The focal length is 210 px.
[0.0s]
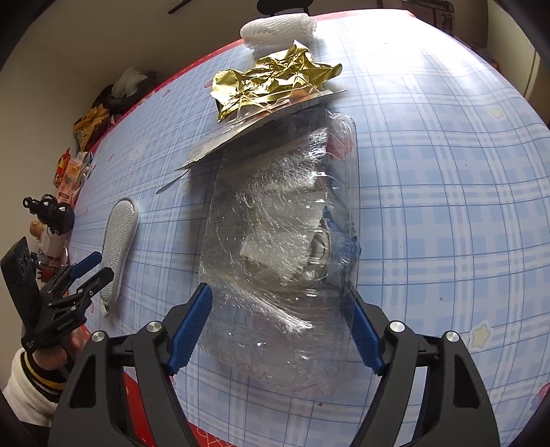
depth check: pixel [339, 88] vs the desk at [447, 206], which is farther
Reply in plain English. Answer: That's pixel [339, 88].
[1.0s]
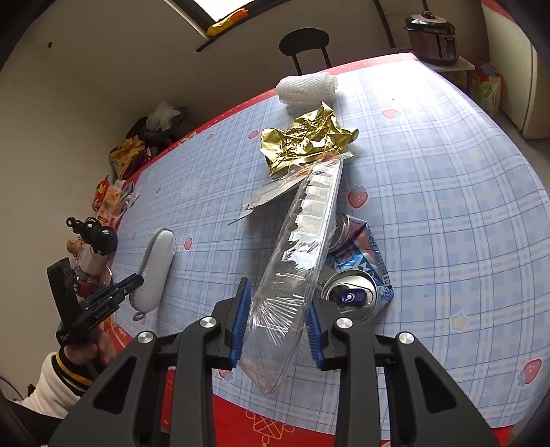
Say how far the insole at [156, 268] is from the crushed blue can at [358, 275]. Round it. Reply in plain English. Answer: 0.31 metres or so.
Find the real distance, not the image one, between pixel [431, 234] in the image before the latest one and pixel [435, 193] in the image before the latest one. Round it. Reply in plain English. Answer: They're about 0.03 metres apart.
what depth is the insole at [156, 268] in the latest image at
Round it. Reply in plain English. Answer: About 0.32 metres.
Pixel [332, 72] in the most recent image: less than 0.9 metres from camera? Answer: Yes
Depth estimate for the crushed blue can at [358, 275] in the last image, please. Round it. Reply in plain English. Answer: Roughly 0.15 metres from the viewpoint.
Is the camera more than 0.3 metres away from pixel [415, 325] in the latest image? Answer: No
